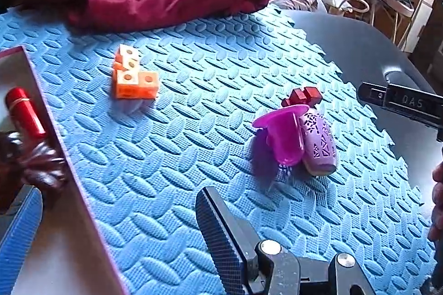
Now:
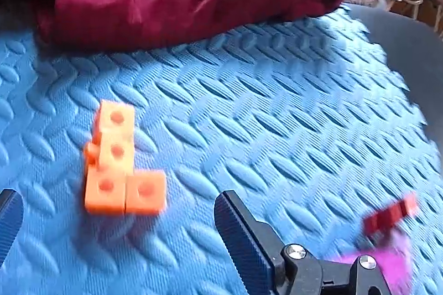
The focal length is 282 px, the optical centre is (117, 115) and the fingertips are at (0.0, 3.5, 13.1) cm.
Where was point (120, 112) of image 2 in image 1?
[130, 50]
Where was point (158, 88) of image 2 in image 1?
[147, 48]
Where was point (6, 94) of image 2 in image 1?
[53, 53]
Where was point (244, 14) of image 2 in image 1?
[198, 10]
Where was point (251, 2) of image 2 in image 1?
[201, 3]
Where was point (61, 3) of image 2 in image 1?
[91, 0]
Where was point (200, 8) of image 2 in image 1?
[170, 7]
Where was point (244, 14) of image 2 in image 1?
[197, 10]
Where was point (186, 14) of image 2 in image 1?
[162, 11]
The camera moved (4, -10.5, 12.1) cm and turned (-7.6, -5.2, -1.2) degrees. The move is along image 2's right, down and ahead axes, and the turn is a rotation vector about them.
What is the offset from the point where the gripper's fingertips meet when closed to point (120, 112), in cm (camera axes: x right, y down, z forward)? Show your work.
Same point in image 1: (130, 50)
Lens distortion: small
Corrected for the turn = (130, 50) rotated by (7.6, 5.2, 1.2) degrees = (159, 9)
Shift in y = 9 - 112 = -103 px
Pixels from centre = 9 - 115 = -106 px
Depth = (focal length * move down - pixels from centre * move ahead) / shift = (282 * (-10.5) - (-106) * 12.1) / (-103) = (-2961 - (-1282.6)) / (-103) = -1678.4 / (-103) = 16.3 cm
Right of the camera = (x - centre x) * depth / focal length = (120 - 117) * 16.3 / 282 = 0.2 cm
Down from the camera = (y - centre y) * depth / focal length = (112 - 115) * 16.3 / 282 = -0.2 cm
From the fingertips = (right, down, depth) - fingertips = (0.2, -0.2, 16.3) - (0.0, 3.5, 13.1) = (0.2, -3.7, 3.2) cm
Between the fingers? no
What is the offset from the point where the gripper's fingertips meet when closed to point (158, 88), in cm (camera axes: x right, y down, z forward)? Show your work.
Same point in image 1: (147, 48)
Lens distortion: small
Corrected for the turn = (147, 48) rotated by (7.6, 5.2, 1.2) degrees = (177, 7)
Shift in y = 7 - 88 = -81 px
Pixels from centre = 7 - 115 = -108 px
Depth = (focal length * move down - pixels from centre * move ahead) / shift = (282 * (-10.5) - (-108) * 12.1) / (-81) = (-2961 - (-1306.8)) / (-81) = -1654.2 / (-81) = 20.4 cm
Right of the camera = (x - centre x) * depth / focal length = (158 - 117) * 20.4 / 282 = 3.0 cm
Down from the camera = (y - centre y) * depth / focal length = (88 - 115) * 20.4 / 282 = -2.0 cm
From the fingertips = (right, down, depth) - fingertips = (3.0, -2.0, 20.4) - (0.0, 3.5, 13.1) = (3.0, -5.5, 7.3) cm
Between the fingers? no
